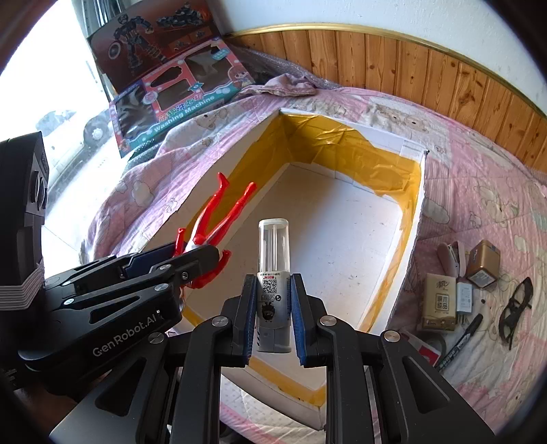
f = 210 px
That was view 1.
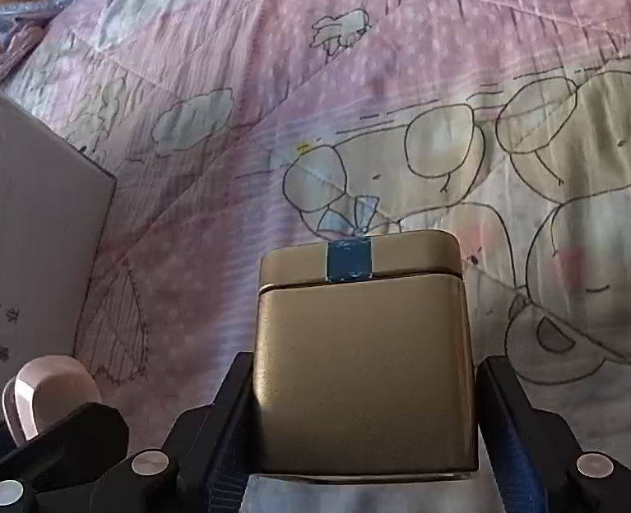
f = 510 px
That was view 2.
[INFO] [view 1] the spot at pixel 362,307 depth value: 23.3 centimeters
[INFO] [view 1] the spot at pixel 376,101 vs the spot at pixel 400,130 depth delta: 7.9 centimeters
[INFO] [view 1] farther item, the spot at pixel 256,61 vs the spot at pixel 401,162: The spot at pixel 256,61
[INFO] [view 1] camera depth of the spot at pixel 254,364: 19.0 centimeters
